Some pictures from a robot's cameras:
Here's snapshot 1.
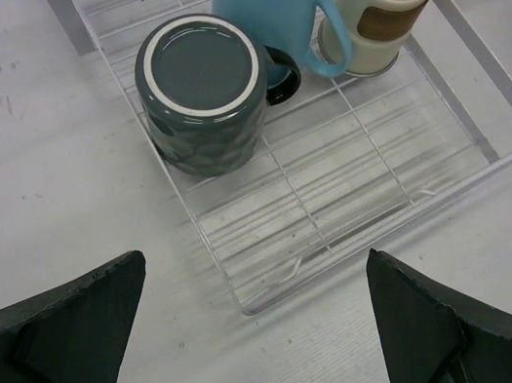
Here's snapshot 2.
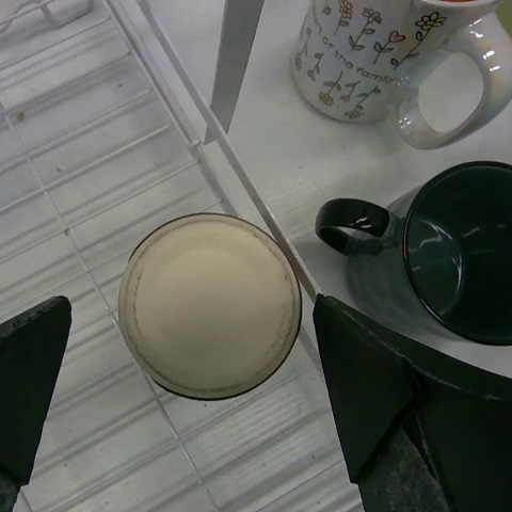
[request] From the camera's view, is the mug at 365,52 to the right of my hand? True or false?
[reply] true
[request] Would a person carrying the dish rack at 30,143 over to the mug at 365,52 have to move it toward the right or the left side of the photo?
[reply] right
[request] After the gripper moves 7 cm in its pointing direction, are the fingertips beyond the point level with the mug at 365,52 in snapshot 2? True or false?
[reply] false
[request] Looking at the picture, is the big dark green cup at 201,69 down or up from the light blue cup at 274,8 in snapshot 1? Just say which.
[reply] down
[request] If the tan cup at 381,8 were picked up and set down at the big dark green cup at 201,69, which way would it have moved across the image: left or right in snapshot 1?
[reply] left
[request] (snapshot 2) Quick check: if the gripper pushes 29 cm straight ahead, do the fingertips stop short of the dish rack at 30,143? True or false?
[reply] false
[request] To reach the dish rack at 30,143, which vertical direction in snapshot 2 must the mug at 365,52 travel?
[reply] down
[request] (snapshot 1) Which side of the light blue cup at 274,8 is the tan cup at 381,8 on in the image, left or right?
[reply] right
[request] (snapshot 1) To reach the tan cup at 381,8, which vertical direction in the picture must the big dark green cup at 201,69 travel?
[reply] up
